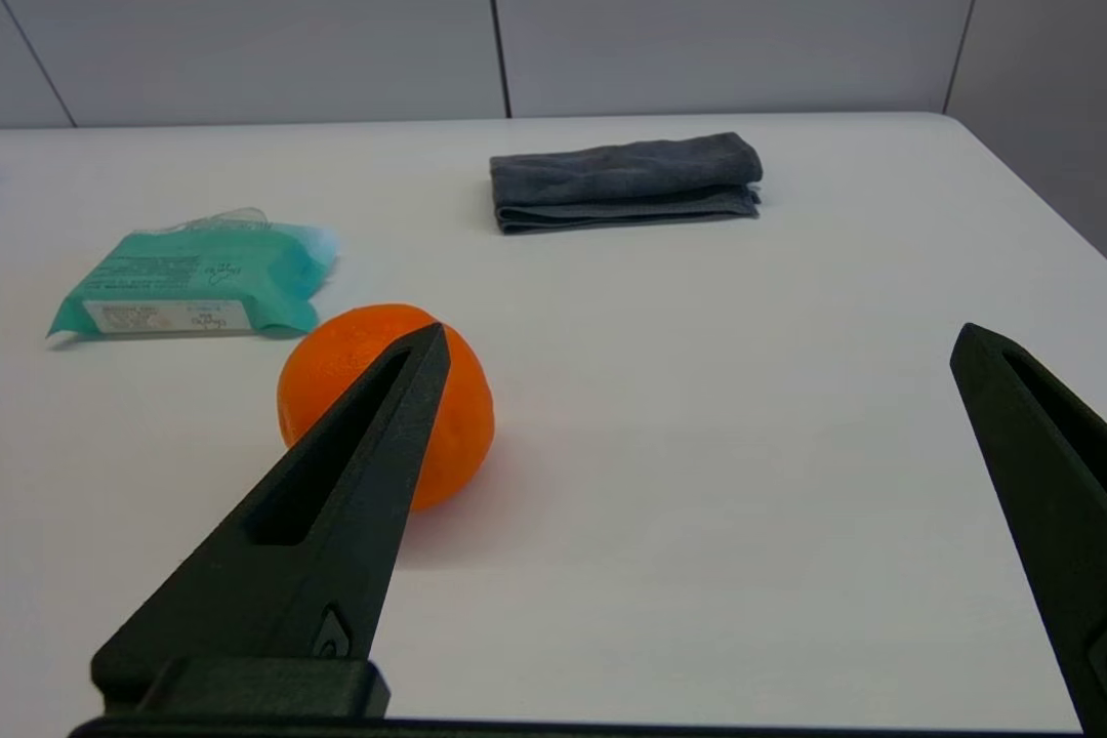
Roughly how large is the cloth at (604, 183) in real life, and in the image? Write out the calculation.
Physical span ≈ 17.8 cm
Opposite edges: (493, 191), (762, 173)
Span in pixels = √((762 - 493)² + (191 - 173)²) = 270 px
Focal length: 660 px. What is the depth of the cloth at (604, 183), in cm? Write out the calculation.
Distance = focal length × physical span / span in pixels = 660 × 17.8 / 270 = 43.5 cm
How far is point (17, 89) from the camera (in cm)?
58.4
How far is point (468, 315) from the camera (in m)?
0.35
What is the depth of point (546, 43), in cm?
56.2
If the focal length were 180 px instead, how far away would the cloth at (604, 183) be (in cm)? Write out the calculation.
Distance = focal length × physical span / span in pixels = 180 × 17.8 / 270 = 11.9 cm
